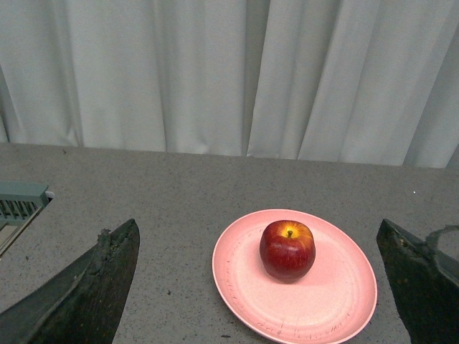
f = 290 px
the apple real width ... 7.2 centimeters
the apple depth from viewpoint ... 36.5 centimeters
